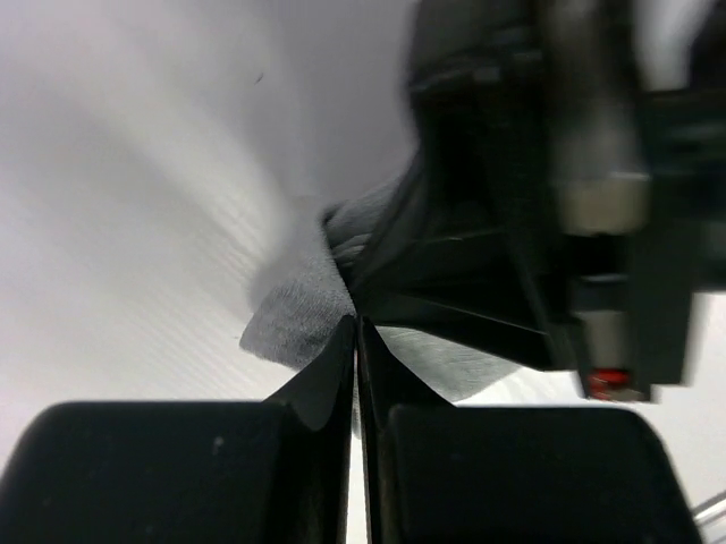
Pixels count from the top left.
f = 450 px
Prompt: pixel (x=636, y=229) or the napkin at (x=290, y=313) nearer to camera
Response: pixel (x=636, y=229)

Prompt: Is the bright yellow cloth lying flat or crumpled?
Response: The cloth is grey rather than yellow, and it is crumpled.

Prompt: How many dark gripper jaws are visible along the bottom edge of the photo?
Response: Two jaws

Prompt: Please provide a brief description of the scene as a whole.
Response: A crumpled piece of grey fabric lies on a pale, whitish surface. Dark gripper jaws occupy the bottom of the view, and a blurred black mechanical-looking object with a small red detail reaches in from the right, against the fabric.

